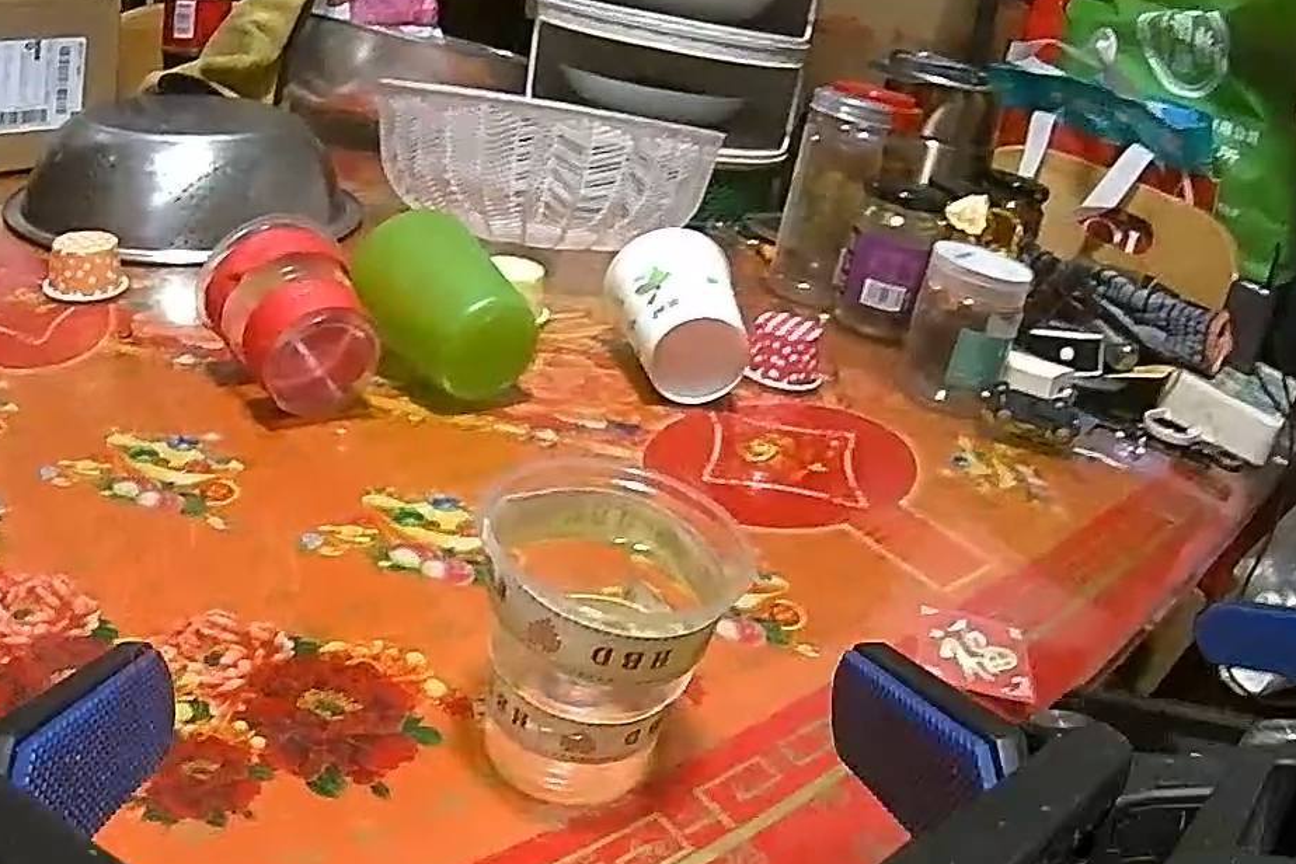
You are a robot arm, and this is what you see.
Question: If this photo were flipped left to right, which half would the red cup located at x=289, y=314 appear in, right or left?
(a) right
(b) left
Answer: a

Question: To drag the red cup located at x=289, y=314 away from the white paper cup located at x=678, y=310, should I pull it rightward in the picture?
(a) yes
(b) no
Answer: b

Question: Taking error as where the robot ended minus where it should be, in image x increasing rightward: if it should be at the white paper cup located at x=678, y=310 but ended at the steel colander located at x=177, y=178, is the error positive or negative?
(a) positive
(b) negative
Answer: b

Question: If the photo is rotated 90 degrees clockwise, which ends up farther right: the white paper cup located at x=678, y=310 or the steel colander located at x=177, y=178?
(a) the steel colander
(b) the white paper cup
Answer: a

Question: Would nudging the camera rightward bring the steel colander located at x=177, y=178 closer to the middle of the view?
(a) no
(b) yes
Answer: a

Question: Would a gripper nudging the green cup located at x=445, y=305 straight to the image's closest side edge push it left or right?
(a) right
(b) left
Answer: b

